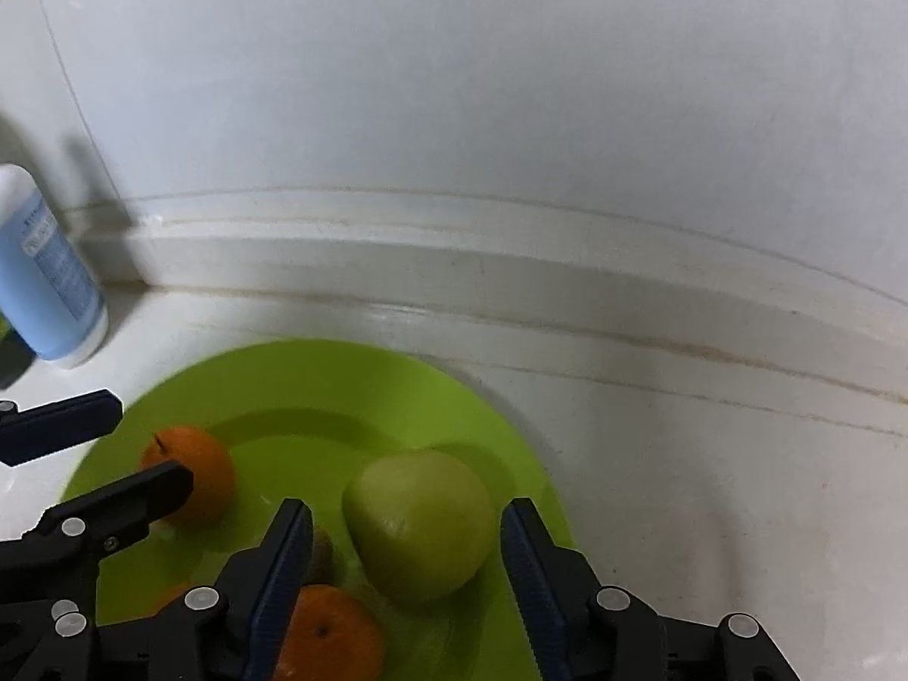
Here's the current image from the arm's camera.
In the real world, how wide is the small greenish fruit seen at x=418, y=510? [millimeters] No need to be exact. -> 45 mm
Quick one: depth of the small greenish fruit seen at x=418, y=510? [millimeters] No need to be exact. -> 131 mm
Estimate depth: the orange seen at x=334, y=646. [millimeters] No need to be exact. -> 118 mm
